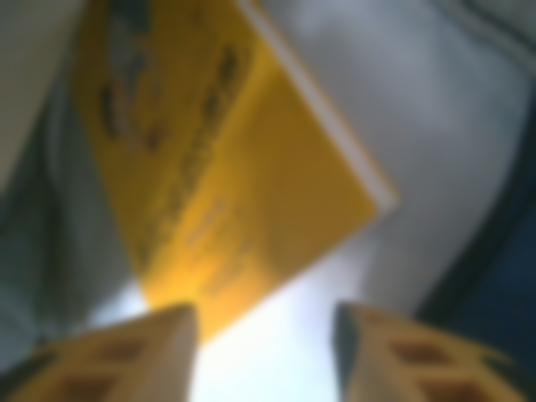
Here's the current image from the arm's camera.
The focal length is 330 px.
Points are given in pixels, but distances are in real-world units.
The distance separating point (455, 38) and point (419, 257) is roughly 0.073 meters.
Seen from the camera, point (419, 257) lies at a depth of 0.114 meters.
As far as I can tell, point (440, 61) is 0.109 meters from the camera.
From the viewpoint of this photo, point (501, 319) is 0.094 meters away.
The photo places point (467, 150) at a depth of 0.103 meters.
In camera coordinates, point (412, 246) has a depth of 0.116 meters.
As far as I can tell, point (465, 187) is 0.103 meters from the camera.
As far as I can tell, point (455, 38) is 0.105 meters from the camera.
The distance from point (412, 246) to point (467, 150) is 0.037 meters.
